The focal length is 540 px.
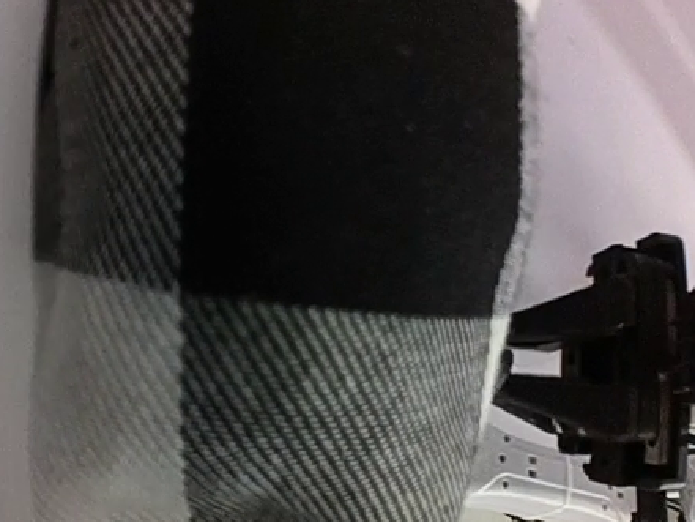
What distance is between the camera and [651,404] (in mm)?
171

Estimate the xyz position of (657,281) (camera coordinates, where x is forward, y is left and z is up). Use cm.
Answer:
(18.4, -12.0, -0.6)

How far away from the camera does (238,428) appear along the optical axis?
0.143 ft

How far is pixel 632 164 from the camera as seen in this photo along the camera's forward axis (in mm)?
463

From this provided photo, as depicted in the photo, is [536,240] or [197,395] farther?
[536,240]

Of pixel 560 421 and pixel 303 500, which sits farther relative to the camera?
pixel 560 421

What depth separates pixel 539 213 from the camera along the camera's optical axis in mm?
500

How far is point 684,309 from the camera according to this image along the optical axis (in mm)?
178

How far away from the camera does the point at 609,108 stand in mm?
447

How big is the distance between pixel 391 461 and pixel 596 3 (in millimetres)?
492

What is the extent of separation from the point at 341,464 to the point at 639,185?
0.52 metres

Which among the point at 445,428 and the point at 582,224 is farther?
the point at 582,224

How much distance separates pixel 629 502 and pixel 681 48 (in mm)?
400

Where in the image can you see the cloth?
[276,235]

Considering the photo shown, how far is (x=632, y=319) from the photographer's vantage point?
0.18 m

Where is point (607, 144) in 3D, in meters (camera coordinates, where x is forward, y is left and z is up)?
(0.461, -0.246, 0.111)

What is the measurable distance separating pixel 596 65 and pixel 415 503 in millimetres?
487

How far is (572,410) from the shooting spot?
0.18m
